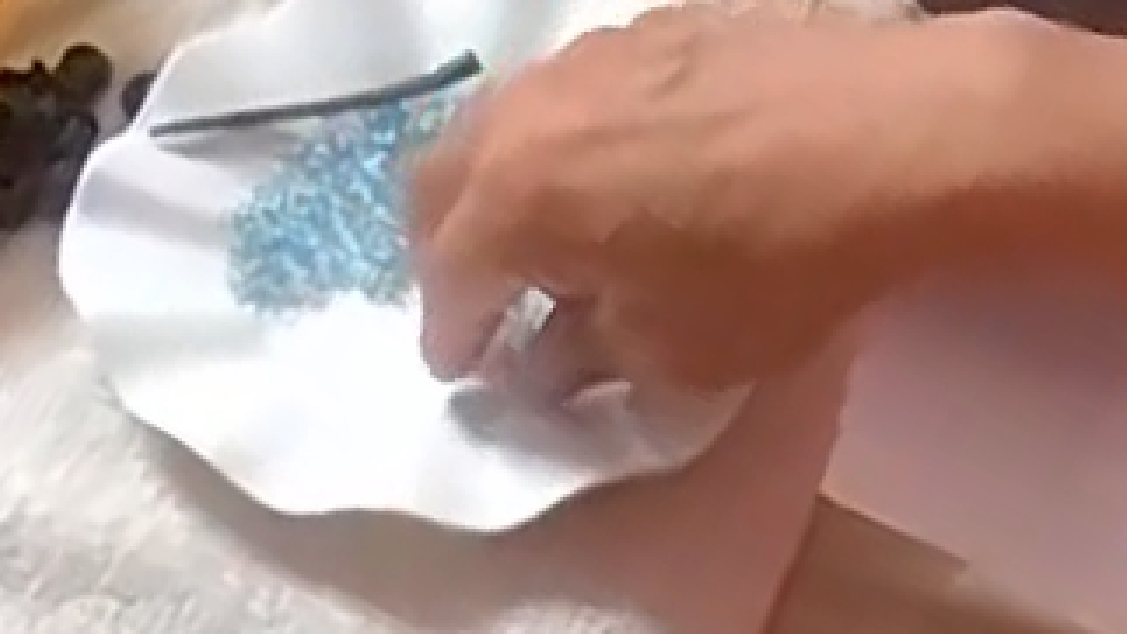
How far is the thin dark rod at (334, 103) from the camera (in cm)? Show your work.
Edges: (154, 142), (483, 69)
Actual size ≈ 9.2 cm
Size in pixels = √((483 − 154)² + (142 − 69)²) = 337 px
Focal length ≈ 2000 px
Distance = focal length × actual size ÷ size in pixels = 2000 × 9.2 ÷ 337 = 54.6 cm
